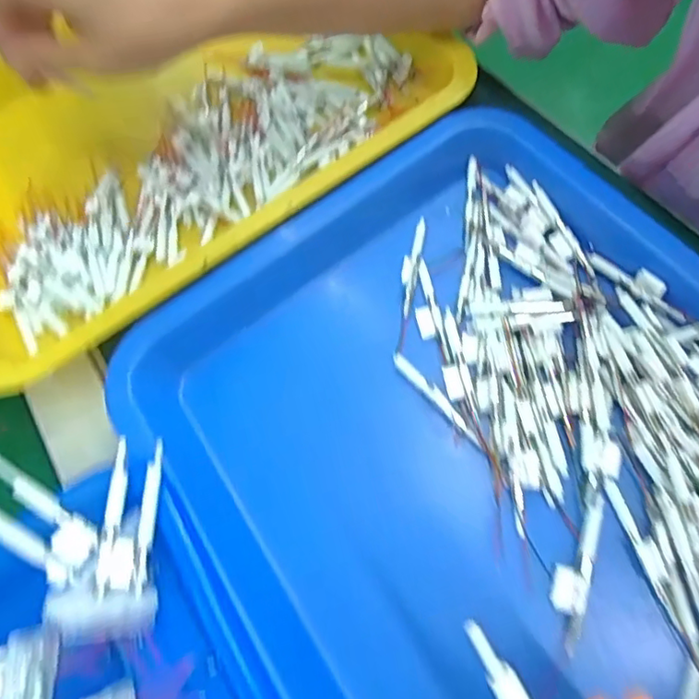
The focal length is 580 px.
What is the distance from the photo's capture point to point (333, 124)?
352 mm

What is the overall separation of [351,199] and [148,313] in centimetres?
12.0

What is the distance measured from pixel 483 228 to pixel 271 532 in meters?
0.191

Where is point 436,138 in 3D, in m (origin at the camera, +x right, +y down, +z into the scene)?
(0.050, -0.121, 0.315)

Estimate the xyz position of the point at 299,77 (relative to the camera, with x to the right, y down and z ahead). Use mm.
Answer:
(-34, -188, 380)

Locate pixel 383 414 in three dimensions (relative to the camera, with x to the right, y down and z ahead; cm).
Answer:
(2.0, 3.3, 33.0)

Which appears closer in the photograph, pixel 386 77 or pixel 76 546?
pixel 76 546

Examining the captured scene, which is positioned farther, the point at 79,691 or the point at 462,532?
the point at 462,532

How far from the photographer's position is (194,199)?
0.347 metres

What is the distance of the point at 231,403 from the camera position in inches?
12.62

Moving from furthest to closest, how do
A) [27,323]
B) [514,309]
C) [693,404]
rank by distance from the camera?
1. [27,323]
2. [514,309]
3. [693,404]

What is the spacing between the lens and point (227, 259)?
312 millimetres

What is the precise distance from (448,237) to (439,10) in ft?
0.446

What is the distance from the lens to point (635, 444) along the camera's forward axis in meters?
0.258

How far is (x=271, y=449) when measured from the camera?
32.0 cm

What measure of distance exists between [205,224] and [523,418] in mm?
214

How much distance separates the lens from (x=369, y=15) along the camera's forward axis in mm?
306

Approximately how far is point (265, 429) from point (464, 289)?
0.128 metres

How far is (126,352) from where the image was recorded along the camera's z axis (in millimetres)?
301

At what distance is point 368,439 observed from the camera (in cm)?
32.6

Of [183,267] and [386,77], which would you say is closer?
[183,267]

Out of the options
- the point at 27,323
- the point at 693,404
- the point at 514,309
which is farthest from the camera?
the point at 27,323

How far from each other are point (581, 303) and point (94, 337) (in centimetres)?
24.4
